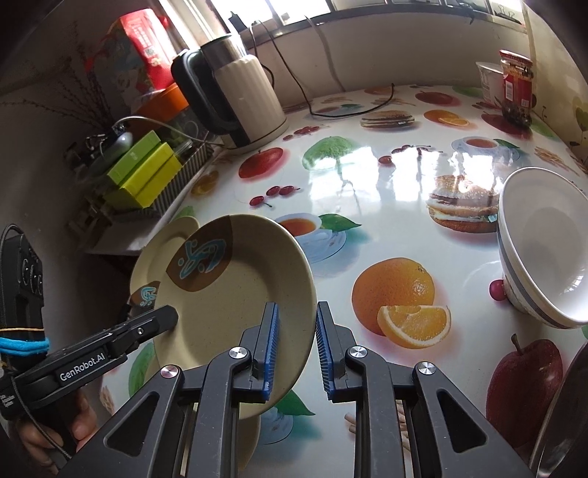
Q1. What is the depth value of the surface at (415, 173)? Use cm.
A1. 21.6

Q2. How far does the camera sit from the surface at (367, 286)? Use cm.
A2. 16.8

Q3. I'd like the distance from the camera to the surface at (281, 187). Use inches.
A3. 11.3

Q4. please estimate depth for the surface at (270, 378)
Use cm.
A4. 7.5

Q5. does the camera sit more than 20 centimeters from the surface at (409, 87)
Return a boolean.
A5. true

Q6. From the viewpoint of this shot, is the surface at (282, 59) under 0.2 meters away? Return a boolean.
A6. false

